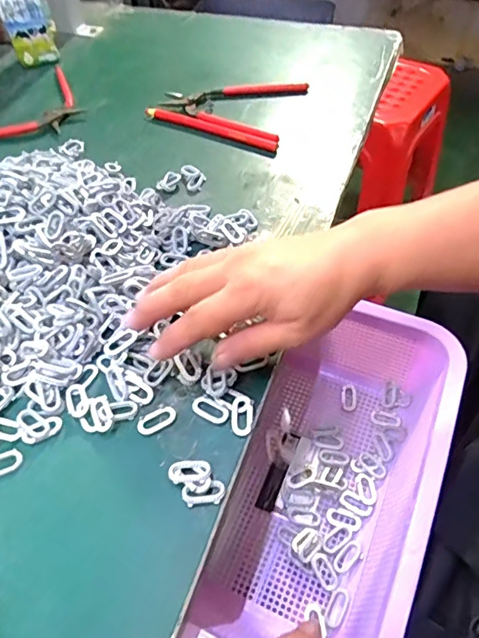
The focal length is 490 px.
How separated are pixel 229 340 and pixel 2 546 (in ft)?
0.568

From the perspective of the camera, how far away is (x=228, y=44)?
646 millimetres

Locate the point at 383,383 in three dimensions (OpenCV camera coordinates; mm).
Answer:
(125, 56, 422)

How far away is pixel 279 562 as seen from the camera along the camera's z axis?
351 millimetres

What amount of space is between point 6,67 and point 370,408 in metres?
0.608

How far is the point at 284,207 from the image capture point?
0.433 metres

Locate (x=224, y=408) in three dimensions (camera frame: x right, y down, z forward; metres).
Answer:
(-0.010, 0.058, 0.314)

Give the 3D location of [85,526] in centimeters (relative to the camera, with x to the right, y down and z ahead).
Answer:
(-8.9, 12.0, 28.1)

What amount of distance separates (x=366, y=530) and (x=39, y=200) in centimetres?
35.5

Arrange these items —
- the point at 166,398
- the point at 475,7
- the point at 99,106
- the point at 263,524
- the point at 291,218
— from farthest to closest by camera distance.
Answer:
the point at 475,7 > the point at 99,106 > the point at 291,218 > the point at 263,524 > the point at 166,398

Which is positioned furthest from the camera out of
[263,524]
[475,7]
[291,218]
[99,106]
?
[475,7]

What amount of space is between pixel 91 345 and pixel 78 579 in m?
0.145

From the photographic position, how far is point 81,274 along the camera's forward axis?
1.195 ft

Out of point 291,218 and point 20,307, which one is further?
point 291,218

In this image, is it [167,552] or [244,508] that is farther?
[244,508]

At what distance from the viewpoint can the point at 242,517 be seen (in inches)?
14.61

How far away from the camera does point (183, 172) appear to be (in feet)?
1.529

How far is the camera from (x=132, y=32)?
0.682 meters

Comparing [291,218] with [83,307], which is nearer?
[83,307]

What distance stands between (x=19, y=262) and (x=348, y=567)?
12.84 inches

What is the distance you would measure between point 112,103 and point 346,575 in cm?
54.1

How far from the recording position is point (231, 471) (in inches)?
11.41

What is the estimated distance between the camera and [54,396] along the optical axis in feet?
1.048
